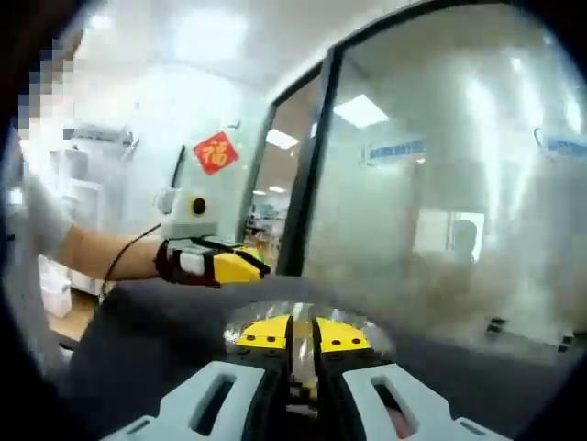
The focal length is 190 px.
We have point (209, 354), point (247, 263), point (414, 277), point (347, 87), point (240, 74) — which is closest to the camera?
point (247, 263)

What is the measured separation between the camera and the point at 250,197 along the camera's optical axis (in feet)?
5.915

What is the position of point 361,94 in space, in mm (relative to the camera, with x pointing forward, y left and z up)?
(748, -293, 630)

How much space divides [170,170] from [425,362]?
2.056 metres

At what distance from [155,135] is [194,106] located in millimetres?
498

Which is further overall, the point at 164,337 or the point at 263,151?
the point at 263,151

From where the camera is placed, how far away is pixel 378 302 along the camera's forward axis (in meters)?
0.577

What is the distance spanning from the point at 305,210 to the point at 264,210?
825mm

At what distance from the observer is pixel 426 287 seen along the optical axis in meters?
0.451

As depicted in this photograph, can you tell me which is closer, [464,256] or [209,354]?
[209,354]

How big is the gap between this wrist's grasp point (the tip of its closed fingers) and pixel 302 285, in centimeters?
64.0

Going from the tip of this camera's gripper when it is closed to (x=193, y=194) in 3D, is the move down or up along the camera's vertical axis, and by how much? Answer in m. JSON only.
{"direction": "up", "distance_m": 0.097}

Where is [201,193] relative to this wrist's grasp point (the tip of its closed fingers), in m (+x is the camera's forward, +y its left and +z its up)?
(0.122, 0.155, 0.100)

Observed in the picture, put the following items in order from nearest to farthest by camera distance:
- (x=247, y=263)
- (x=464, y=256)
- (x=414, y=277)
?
(x=247, y=263)
(x=464, y=256)
(x=414, y=277)

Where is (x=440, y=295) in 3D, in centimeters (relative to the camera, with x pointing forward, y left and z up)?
(41.0, -38.8, -19.6)

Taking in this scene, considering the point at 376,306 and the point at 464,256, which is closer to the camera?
the point at 464,256

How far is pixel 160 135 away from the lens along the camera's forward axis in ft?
4.529

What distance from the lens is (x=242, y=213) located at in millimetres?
1780

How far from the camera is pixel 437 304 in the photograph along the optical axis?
41.3cm

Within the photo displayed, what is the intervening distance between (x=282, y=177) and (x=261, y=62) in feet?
4.236

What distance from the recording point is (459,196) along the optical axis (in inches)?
15.77

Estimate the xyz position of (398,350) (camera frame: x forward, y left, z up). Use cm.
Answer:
(30.6, -20.4, -26.3)

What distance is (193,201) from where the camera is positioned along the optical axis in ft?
0.771

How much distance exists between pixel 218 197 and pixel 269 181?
49.5 centimetres

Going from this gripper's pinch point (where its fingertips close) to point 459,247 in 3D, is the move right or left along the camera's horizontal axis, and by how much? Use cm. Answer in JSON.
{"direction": "right", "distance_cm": 41.4}

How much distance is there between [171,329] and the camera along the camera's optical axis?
238 mm

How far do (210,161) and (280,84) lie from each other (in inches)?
42.13
